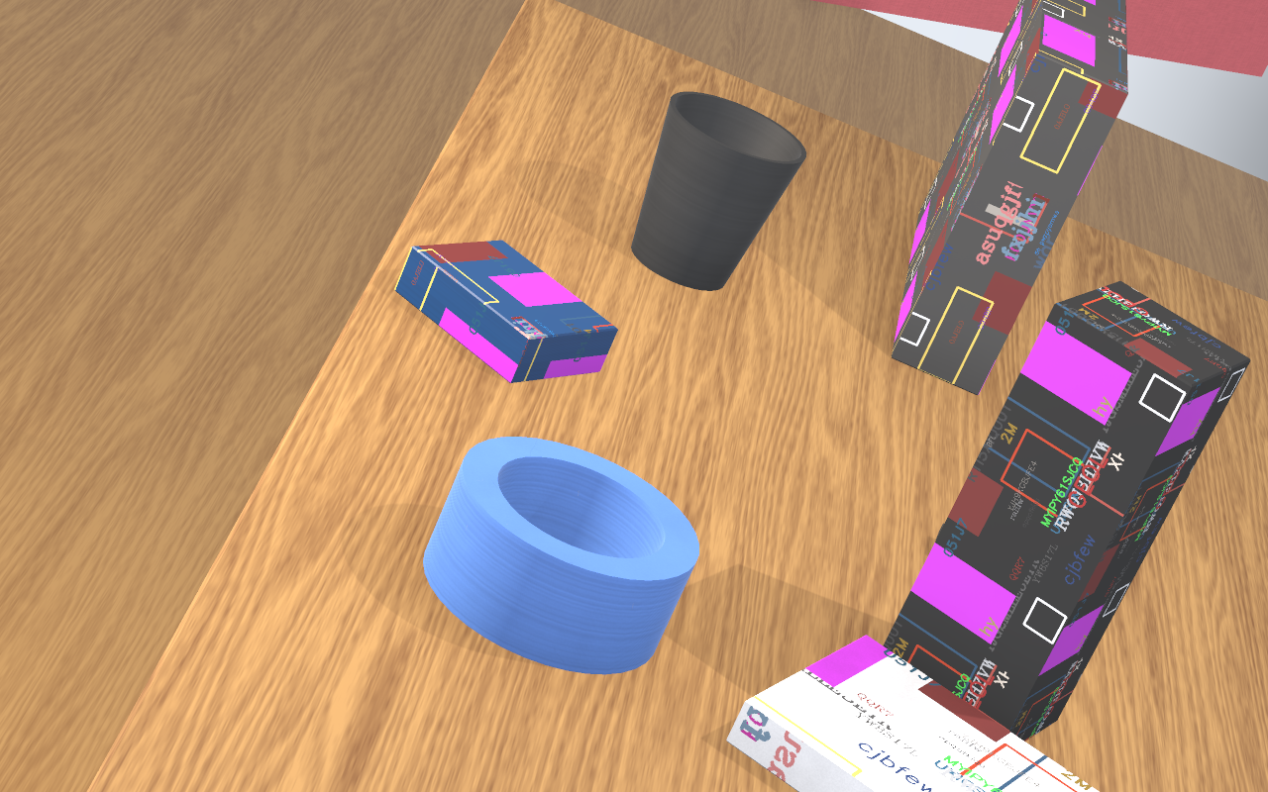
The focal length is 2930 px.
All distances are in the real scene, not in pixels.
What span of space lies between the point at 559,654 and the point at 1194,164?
4.836 m

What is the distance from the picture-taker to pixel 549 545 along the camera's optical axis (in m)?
1.193

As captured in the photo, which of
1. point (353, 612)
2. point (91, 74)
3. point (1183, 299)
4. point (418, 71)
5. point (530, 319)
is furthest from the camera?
point (418, 71)

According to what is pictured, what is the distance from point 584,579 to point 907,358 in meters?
0.509

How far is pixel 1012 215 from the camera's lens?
1618 mm

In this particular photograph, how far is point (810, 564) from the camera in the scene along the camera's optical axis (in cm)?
138.6

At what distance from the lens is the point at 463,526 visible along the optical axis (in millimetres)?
1210

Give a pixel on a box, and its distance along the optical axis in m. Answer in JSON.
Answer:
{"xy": [1064, 503], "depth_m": 1.243}

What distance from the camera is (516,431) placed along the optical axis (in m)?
1.390

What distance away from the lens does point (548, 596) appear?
1.194m

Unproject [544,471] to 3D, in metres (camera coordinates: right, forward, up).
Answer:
(-0.039, 1.268, -0.033)

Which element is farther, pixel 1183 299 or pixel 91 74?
pixel 91 74

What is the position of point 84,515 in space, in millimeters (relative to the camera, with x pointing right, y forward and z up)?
(-568, 3028, -123)

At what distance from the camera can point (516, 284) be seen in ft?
4.836

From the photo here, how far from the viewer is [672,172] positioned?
1.610 m

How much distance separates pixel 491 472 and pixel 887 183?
75.8 cm

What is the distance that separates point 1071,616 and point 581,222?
500mm

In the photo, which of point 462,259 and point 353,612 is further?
point 462,259
